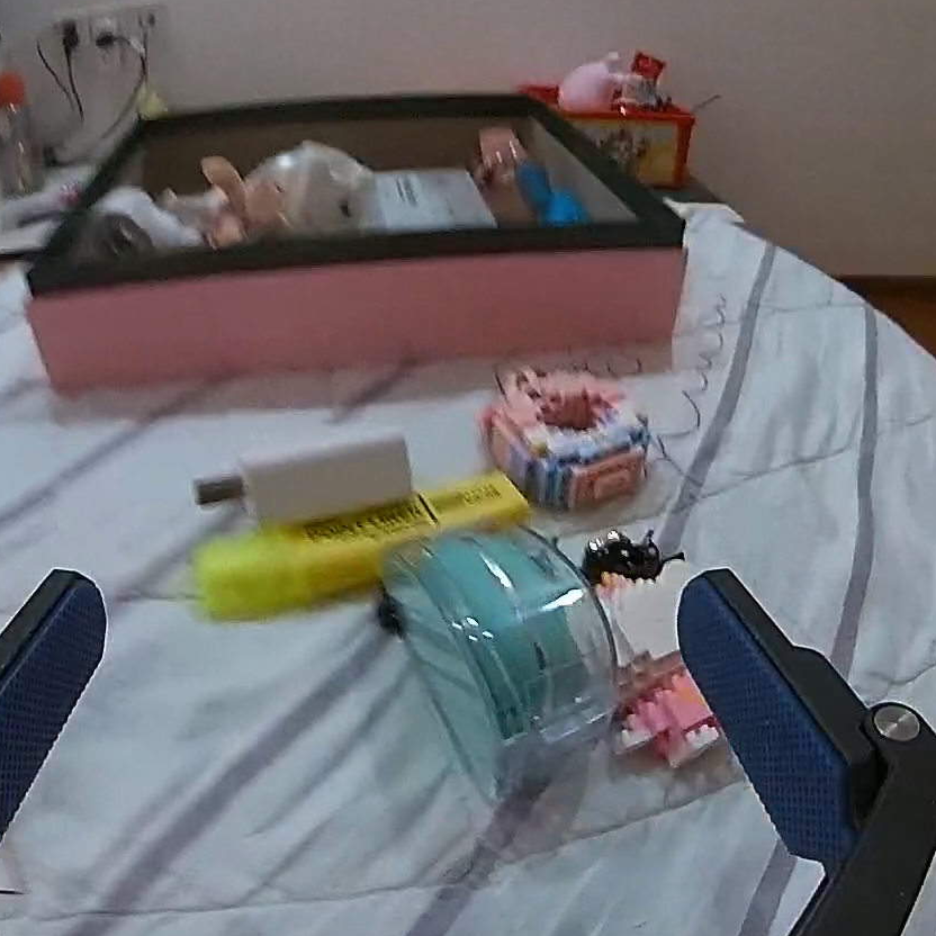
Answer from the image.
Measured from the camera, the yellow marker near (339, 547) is 19cm away.
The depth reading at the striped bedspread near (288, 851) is 13cm.
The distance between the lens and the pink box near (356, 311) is 27cm.
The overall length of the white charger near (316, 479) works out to 7cm.
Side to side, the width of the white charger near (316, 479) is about 2cm.
